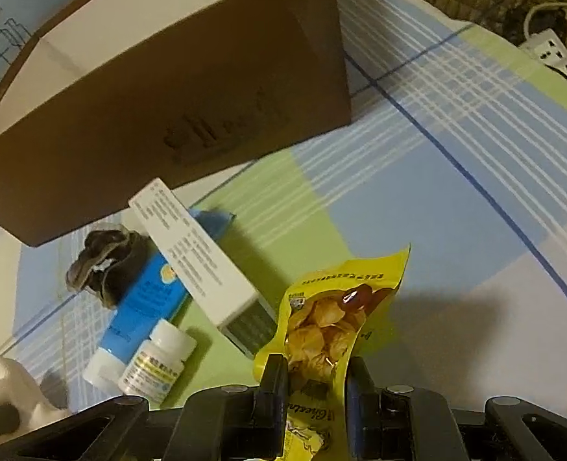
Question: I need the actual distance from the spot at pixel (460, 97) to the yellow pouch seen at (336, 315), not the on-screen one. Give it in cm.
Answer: approximately 20.7 cm

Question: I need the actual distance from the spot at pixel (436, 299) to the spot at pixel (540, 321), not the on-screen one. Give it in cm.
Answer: approximately 5.2 cm

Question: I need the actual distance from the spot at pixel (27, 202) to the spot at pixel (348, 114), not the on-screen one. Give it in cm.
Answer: approximately 28.5 cm

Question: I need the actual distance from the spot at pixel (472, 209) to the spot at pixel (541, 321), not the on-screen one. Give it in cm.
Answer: approximately 7.2 cm

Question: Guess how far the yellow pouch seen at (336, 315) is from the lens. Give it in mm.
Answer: approximately 138 mm

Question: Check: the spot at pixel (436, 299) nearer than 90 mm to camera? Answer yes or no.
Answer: no

